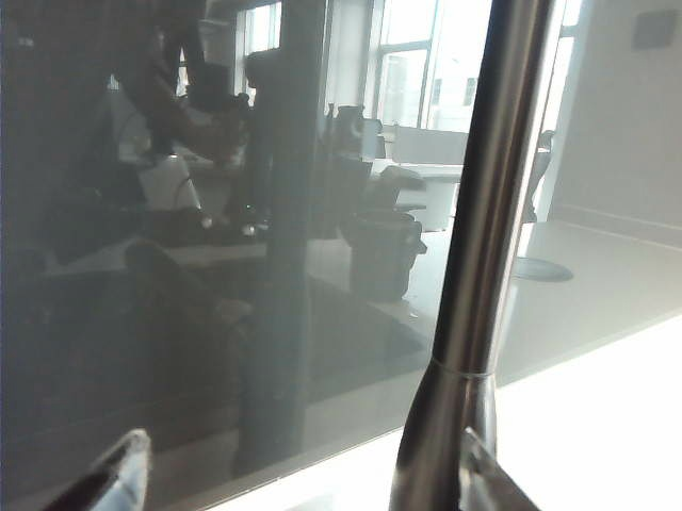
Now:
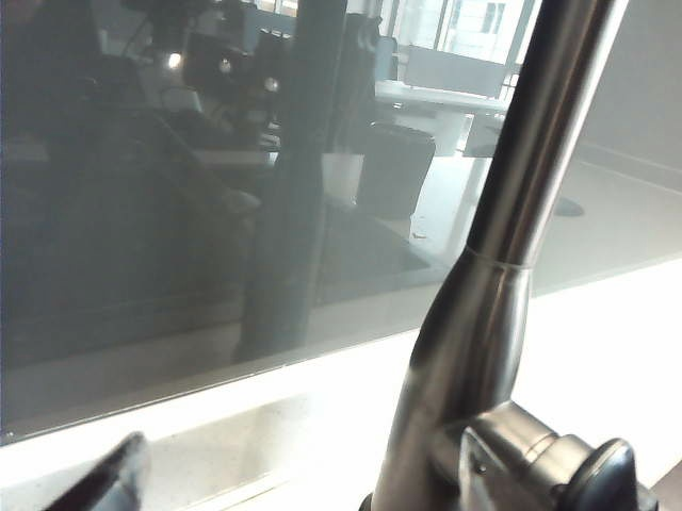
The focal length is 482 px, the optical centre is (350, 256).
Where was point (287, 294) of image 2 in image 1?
[277, 407]
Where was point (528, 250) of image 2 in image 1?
[487, 359]
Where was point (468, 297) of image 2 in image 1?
[439, 406]
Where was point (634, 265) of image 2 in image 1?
[625, 331]
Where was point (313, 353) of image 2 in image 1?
[308, 460]
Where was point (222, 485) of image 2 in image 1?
out of view
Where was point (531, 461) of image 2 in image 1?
out of view
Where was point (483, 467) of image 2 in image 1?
on the gripper
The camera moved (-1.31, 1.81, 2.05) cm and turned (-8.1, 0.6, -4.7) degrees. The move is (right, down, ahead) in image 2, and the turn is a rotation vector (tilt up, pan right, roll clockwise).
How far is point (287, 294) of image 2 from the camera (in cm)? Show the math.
In image 1: (277, 407)
Lens distortion: small
Without the rotation = (277, 407) rotated by (8.1, -0.6, 4.7) degrees = (265, 329)
Shift in y = 329 − 294 = 35 px
Pixels from centre = 329 − 256 = 73 px
Depth = (focal length × move down − pixels from centre × move ahead) / shift = (482 × 1.81 − 73 × 2.05) / 35 = (872.42 − 149.65) / 35 = 722.77 / 35 = 20.7 cm
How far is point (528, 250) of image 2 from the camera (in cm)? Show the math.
In image 1: (487, 359)
Lens distortion: small
Without the rotation = (487, 359) rotated by (8.1, -0.6, 4.7) degrees = (473, 300)
Shift in x = 473 − 528 = -55 px
Pixels from centre = 473 − 350 = 123 px
Depth = (focal length × move right − pixels from centre × move ahead) / shift = (482 × (-1.31) − 123 × 2.05) / (-55) = (-631.42 − 252.15) / (-55) = -883.57 / (-55) = 16.1 cm
